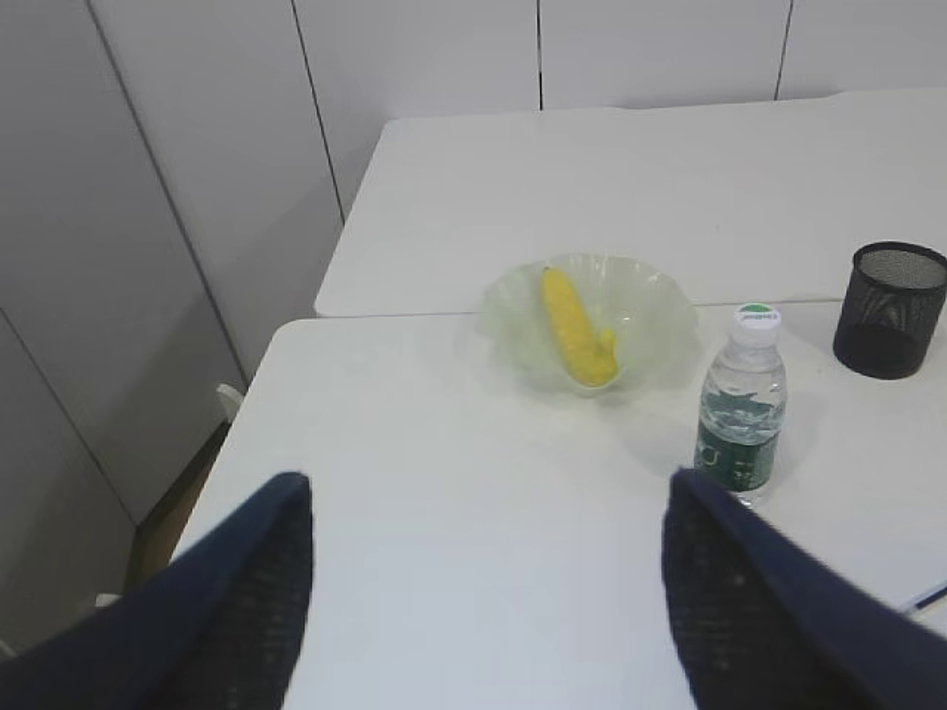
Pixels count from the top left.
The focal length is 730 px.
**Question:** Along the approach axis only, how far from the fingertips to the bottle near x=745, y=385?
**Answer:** 37.6 centimeters

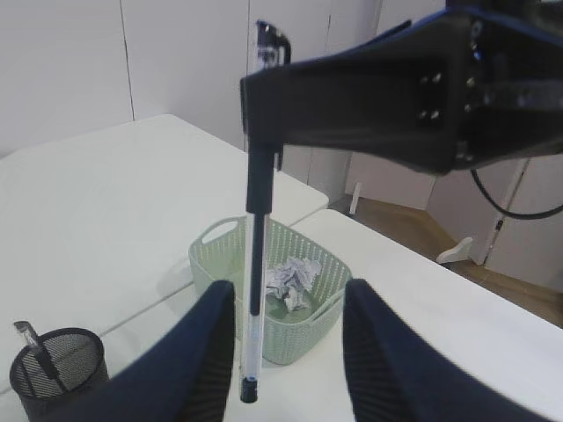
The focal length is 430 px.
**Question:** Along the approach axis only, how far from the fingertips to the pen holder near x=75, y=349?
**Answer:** 26.4 centimeters

